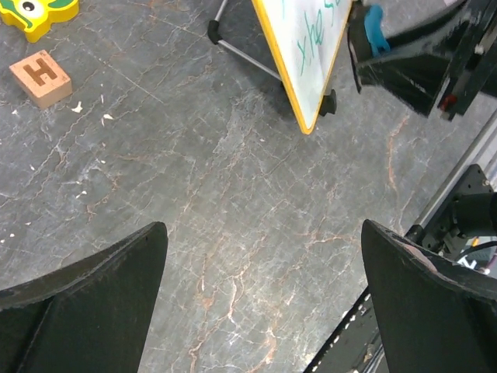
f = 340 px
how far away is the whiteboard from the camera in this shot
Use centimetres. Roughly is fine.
30 cm.
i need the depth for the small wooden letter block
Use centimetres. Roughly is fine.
26 cm.
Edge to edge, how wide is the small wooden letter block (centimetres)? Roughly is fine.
3 cm.
